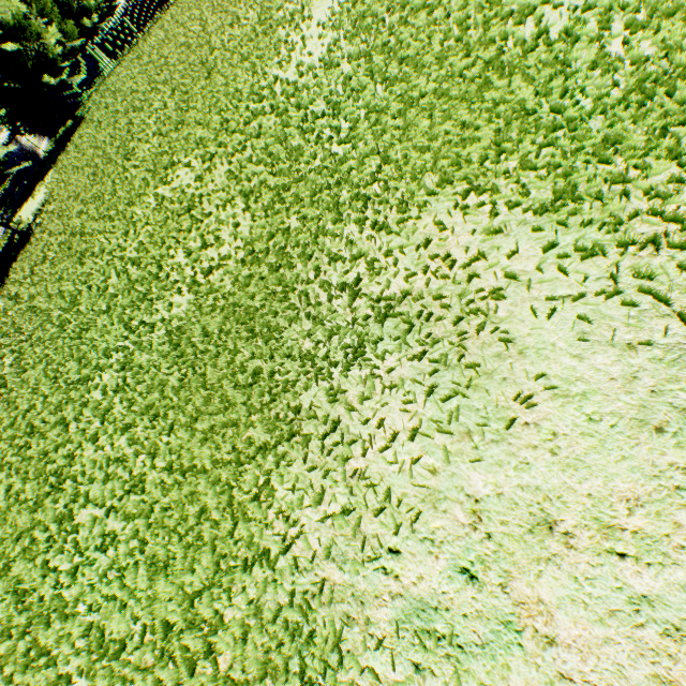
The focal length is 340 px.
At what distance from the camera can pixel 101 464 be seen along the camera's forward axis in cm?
405

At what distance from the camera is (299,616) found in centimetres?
229

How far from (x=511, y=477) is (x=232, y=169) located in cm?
597

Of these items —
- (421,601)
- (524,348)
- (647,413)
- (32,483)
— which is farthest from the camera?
(32,483)

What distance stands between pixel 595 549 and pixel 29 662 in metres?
5.05

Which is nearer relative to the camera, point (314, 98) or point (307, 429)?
point (307, 429)

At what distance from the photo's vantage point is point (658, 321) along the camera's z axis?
197 cm

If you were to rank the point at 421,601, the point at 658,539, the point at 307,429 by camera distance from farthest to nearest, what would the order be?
the point at 307,429 → the point at 421,601 → the point at 658,539

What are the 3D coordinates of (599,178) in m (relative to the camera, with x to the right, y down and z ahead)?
(1.78, -1.14, 2.38)

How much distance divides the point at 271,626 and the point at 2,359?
937 centimetres

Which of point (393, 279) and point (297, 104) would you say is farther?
point (297, 104)

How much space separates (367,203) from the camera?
11.9ft

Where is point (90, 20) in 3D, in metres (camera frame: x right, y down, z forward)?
(-16.70, -21.30, 22.69)

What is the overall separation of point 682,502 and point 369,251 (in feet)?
8.96

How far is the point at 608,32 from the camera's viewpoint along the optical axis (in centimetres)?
296

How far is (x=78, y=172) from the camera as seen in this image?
12.2 meters

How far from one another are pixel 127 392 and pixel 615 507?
5.01 metres

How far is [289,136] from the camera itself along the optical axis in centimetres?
508

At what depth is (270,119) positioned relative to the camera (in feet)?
18.8

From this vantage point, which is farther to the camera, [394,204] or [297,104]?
[297,104]

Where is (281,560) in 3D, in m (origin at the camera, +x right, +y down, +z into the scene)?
(-0.45, 1.60, 2.52)

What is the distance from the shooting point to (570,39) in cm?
307

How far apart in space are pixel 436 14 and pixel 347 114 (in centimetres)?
160
